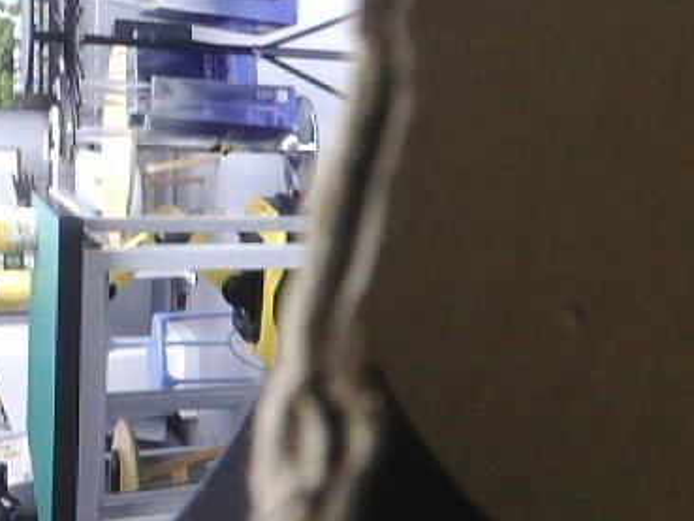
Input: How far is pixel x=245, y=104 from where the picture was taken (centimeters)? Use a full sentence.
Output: Pixel x=245, y=104 has a depth from the camera of 237 cm.
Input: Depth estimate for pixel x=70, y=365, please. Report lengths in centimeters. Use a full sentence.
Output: The z-distance from the camera to pixel x=70, y=365 is 186 cm.
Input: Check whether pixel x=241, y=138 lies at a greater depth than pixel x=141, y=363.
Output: no
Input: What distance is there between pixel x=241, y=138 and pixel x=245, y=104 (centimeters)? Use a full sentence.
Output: In the real scene, pixel x=241, y=138 and pixel x=245, y=104 are separated by 9 cm, point to point.
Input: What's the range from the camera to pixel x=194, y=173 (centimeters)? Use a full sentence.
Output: Along the camera's viewing axis, pixel x=194, y=173 is 570 cm out.
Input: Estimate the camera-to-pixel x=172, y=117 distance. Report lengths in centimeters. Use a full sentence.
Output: The depth of pixel x=172, y=117 is 235 cm.
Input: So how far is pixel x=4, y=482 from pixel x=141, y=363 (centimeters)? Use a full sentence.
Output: Going straight from pixel x=4, y=482 to pixel x=141, y=363 covers 253 cm.
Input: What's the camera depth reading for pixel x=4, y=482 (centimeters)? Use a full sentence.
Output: Pixel x=4, y=482 has a depth from the camera of 249 cm.
